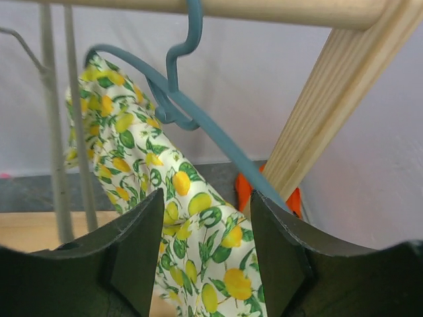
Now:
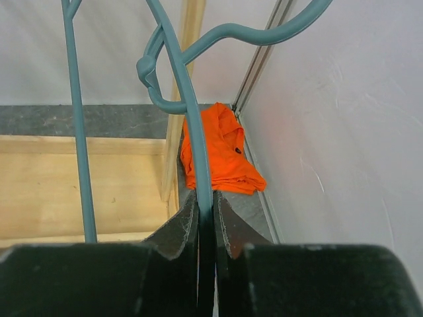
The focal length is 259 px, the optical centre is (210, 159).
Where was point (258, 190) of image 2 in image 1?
hidden
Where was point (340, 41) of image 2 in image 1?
out of view
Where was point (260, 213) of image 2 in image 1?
hidden
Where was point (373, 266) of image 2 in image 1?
on the gripper
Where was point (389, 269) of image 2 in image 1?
on the gripper
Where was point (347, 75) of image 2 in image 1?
out of view
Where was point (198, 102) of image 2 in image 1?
[249, 158]
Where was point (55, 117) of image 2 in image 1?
hidden
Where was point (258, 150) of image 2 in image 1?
[315, 211]
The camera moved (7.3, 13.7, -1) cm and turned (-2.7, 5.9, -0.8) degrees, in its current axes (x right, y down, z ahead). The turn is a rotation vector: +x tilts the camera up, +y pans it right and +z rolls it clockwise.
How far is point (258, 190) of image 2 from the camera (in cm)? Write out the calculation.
In image 1: hidden, so can't triangulate
Depth ≈ 65.4 cm
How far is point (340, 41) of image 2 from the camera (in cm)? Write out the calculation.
In image 1: out of view, so can't triangulate
Depth ≈ 43.9 cm
